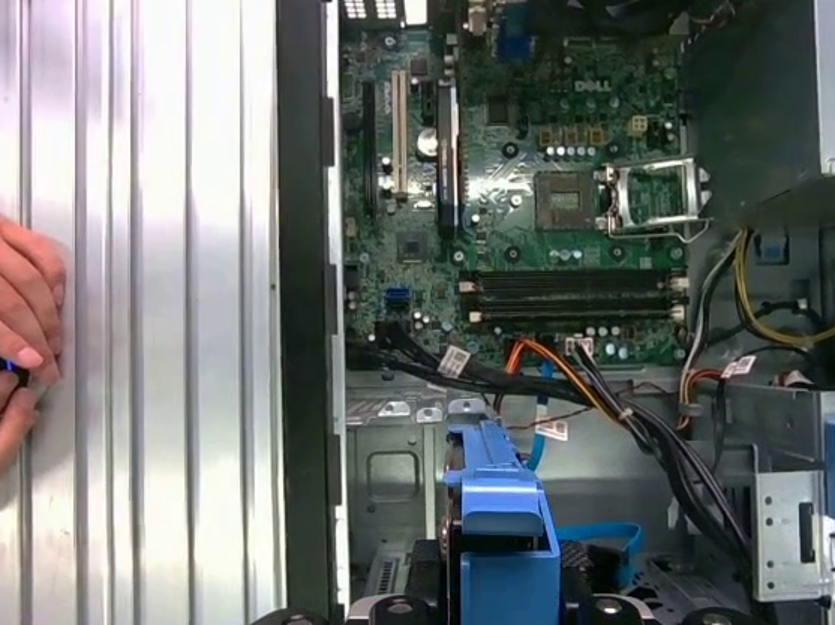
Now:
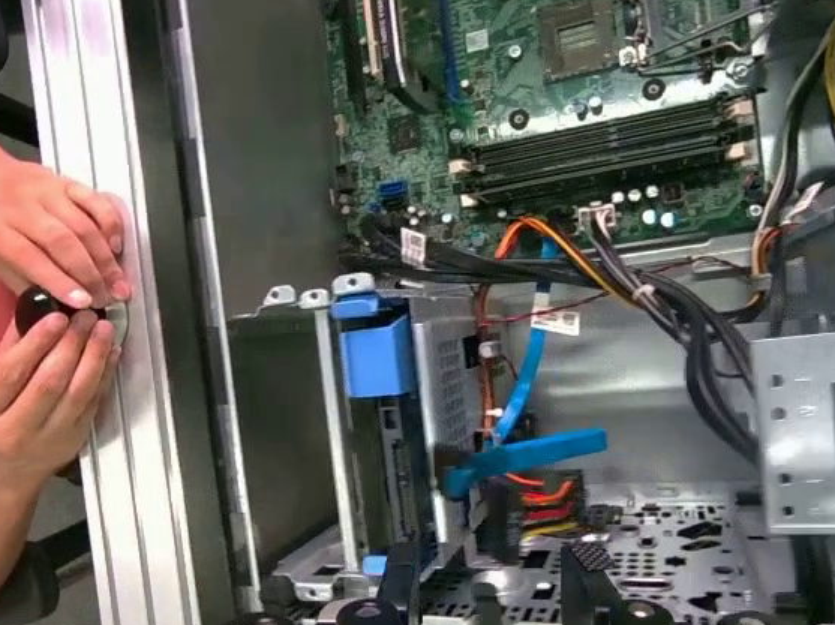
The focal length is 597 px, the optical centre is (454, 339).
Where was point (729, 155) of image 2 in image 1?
[669, 312]
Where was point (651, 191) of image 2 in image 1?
[615, 330]
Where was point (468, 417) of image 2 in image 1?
hidden
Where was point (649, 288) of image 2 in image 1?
[630, 411]
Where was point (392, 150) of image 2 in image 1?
[398, 258]
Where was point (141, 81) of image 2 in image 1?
[292, 206]
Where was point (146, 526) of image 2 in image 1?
[38, 615]
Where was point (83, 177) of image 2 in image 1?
[4, 212]
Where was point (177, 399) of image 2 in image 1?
[294, 500]
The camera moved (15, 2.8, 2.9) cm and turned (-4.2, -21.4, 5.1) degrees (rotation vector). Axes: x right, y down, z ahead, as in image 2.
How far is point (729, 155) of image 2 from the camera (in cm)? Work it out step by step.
Same point in image 1: (669, 312)
Lens distortion: small
Without the rotation = (669, 312) rotated by (4.2, 21.4, -5.1) degrees = (973, 219)
Shift in x = 973 - 729 = 244 px
Pixels from centre = 973 - 454 = 519 px
Depth = (focal length × move right - pixels from centre × move ahead) / shift = (597 × 15 - 519 × 2.9) / 244 = (8955 - 1505.1) / 244 = 7449.9 / 244 = 30.5 cm
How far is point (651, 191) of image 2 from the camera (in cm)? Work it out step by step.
Same point in image 1: (615, 330)
Lens distortion: small
Without the rotation = (615, 330) rotated by (4.2, 21.4, -5.1) degrees = (893, 251)
Shift in x = 893 - 651 = 242 px
Pixels from centre = 893 - 454 = 439 px
Depth = (focal length × move right - pixels from centre × move ahead) / shift = (597 × 15 - 439 × 2.9) / 242 = (8955 - 1273.1) / 242 = 7681.9 / 242 = 31.7 cm
